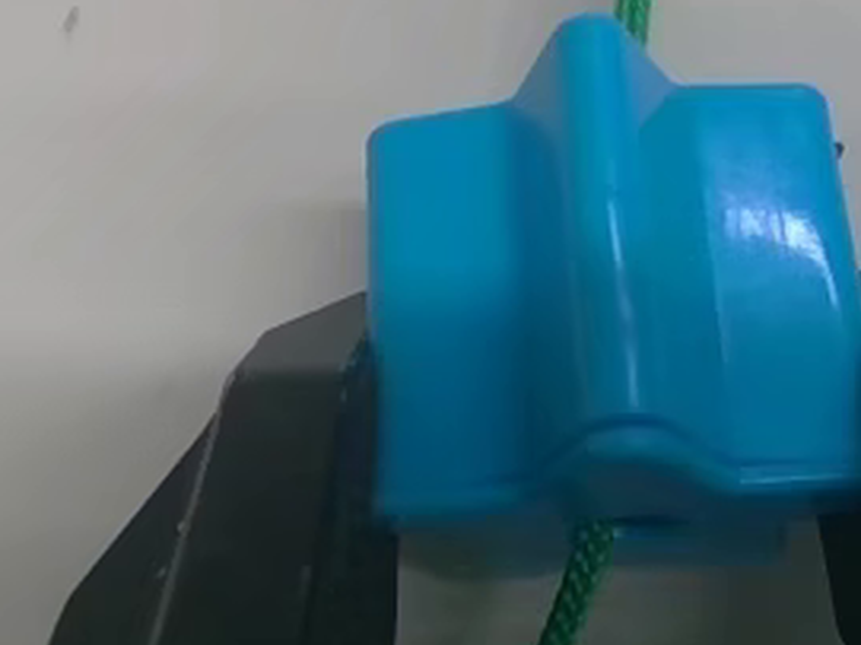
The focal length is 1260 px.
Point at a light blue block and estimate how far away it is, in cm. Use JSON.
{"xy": [614, 306], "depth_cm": 7.5}
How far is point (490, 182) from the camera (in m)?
0.09
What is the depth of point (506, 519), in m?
0.08
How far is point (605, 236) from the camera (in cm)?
7.7
